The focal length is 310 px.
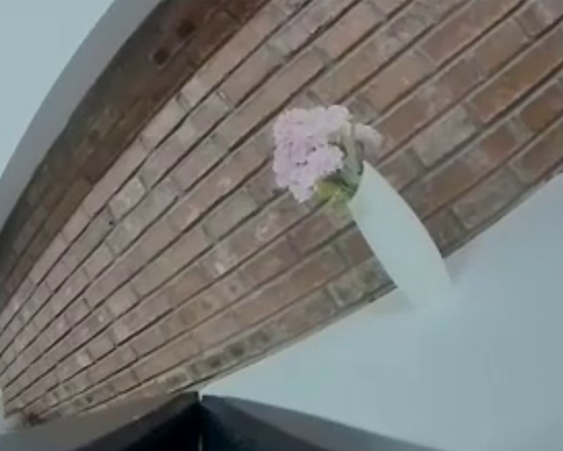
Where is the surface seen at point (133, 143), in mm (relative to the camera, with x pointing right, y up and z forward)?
(-310, 182, 605)

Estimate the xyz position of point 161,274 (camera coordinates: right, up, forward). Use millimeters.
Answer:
(-255, -107, 630)

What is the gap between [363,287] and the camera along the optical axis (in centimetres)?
54.1

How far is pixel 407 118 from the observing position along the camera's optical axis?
49.5 centimetres

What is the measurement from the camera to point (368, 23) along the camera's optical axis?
0.48 metres

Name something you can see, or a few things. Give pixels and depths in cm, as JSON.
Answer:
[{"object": "vase", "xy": [396, 248], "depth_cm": 40.6}]

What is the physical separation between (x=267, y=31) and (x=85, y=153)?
48.5 cm

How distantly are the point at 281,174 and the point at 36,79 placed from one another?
52.9cm

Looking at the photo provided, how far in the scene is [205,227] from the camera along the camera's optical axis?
0.59m

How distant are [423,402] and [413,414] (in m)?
0.01

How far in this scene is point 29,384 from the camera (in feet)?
2.74

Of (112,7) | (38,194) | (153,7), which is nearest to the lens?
(112,7)

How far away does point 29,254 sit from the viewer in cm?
73.1

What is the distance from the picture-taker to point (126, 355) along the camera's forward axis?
2.249 ft

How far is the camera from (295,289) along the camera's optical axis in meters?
0.57

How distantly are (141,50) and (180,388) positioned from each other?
77.9 centimetres

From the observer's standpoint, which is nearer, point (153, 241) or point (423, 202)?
point (423, 202)
